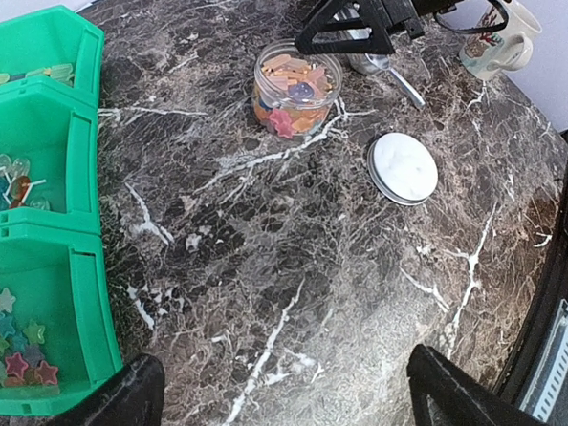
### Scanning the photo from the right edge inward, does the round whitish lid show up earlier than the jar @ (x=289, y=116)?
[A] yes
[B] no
[A]

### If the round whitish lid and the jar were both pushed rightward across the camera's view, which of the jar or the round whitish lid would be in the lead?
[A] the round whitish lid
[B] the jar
[A]

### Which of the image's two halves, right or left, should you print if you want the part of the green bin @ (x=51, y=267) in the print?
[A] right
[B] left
[B]

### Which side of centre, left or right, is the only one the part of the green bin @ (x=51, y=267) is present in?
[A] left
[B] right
[A]

